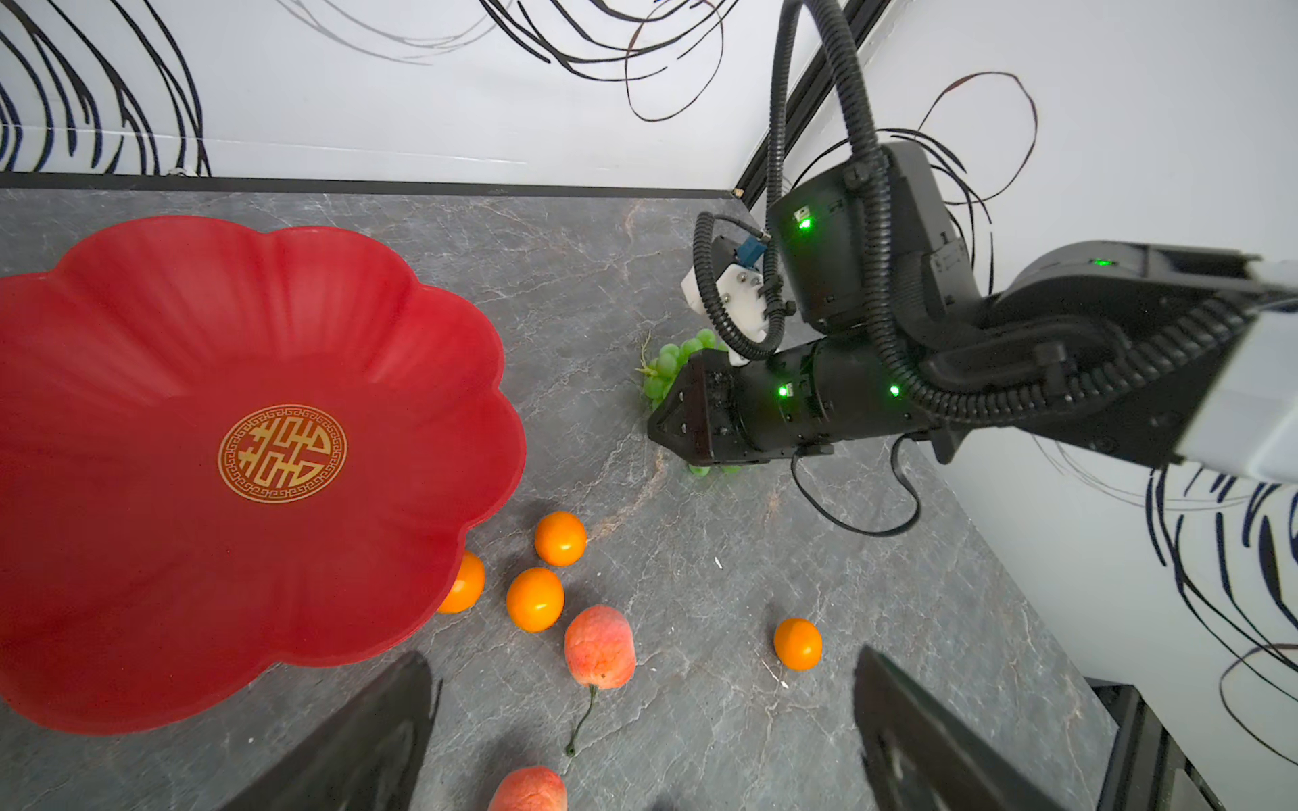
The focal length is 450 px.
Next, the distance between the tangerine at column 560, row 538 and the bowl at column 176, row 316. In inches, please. About 9.7 in.
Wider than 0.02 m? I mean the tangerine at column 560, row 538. yep
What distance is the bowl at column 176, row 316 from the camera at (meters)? I'd say 0.256 m.
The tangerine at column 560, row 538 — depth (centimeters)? Maybe 28.4 cm.
